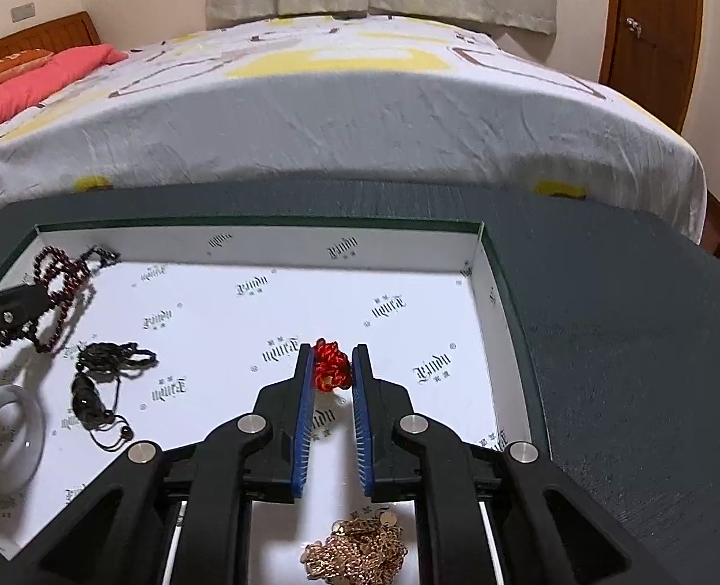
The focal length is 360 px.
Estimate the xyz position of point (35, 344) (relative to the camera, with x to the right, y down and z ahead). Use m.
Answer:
(-0.195, 0.037, 0.147)

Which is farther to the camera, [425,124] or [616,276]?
[425,124]

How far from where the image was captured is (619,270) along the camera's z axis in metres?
0.23

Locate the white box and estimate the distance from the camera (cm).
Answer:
(241, 241), 19.8 cm

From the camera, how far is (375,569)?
0.10 m

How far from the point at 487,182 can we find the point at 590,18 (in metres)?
1.83

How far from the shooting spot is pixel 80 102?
43.6cm

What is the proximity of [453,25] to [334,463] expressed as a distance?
5.724 feet

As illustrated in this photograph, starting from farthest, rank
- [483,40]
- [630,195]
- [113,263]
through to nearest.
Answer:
[483,40], [630,195], [113,263]

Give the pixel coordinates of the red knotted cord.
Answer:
(330, 366)

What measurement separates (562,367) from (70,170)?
582 mm

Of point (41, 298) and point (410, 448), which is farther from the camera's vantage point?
point (41, 298)

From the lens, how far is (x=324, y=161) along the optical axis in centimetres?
33.6

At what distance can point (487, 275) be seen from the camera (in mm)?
172

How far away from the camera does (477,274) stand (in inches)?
7.44

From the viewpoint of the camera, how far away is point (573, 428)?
142 mm

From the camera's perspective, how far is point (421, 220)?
18.5cm

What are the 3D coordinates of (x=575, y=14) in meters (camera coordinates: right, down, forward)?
(1.131, -1.347, 1.113)

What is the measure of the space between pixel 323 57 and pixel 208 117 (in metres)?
0.17
